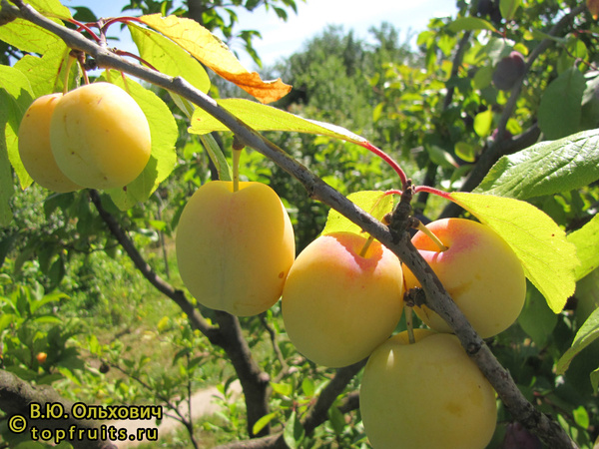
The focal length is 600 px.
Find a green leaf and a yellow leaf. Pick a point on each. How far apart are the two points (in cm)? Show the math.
Green leaf: at (268, 121), depth ~ 20.3 cm
Yellow leaf: at (216, 56), depth ~ 21.4 cm
Difference across the image ~ 3.2 cm
Depth difference = 21.4 - 20.3 = 1.1 cm
Straight-line distance = sqrt(difference across the image**2 + depth difference**2) = sqrt(3.2**2 + 1.1**2) = 3.4 cm
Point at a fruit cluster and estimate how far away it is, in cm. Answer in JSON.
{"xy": [85, 139], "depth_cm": 20.3}
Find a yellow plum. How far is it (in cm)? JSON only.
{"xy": [341, 298], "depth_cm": 20.1}
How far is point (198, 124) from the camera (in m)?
0.206
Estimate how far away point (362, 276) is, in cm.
20.2
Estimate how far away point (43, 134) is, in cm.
22.8
